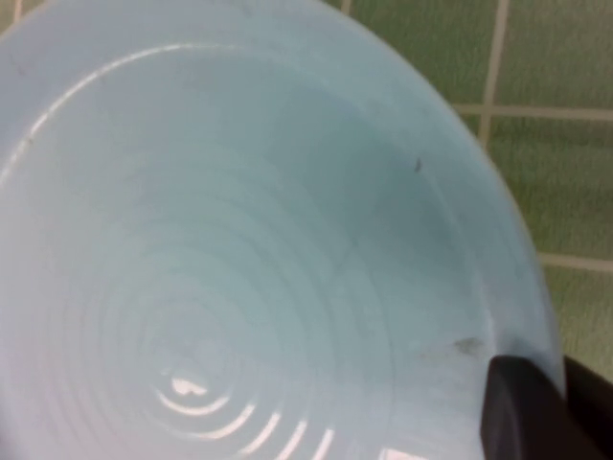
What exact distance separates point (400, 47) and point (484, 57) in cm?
2.7

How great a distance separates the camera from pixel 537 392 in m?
0.096

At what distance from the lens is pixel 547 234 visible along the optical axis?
175mm

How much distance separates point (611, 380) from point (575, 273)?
32mm

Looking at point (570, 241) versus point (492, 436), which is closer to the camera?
point (492, 436)

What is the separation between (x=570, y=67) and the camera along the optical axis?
175 mm

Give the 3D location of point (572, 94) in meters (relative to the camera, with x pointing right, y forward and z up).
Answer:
(0.082, 0.175, 0.043)

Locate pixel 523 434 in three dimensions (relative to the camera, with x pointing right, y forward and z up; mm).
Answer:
(32, 83, -28)

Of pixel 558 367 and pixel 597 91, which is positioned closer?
pixel 558 367

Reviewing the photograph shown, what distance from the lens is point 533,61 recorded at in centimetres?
17.9

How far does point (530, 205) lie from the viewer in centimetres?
17.7

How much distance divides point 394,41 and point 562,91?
5.5 cm

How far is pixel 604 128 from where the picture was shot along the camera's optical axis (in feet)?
0.559

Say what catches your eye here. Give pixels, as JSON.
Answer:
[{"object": "blue plate", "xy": [240, 241]}]

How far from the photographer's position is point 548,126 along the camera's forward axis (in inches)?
6.94

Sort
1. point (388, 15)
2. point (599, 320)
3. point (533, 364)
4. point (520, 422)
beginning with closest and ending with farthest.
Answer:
1. point (520, 422)
2. point (533, 364)
3. point (599, 320)
4. point (388, 15)

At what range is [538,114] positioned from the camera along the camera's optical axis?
177 mm
